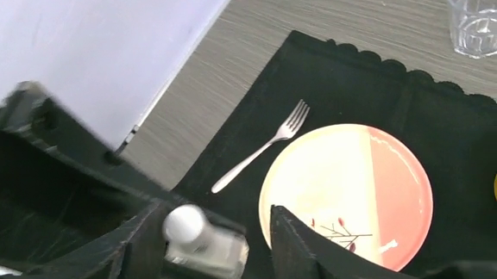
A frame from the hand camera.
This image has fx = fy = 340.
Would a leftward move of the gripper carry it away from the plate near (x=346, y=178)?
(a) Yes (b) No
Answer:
a
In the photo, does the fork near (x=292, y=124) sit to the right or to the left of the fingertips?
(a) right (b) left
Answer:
a
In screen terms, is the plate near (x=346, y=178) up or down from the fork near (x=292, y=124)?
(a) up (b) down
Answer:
b
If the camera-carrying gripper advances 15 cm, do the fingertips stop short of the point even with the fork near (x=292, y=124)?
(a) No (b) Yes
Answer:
b
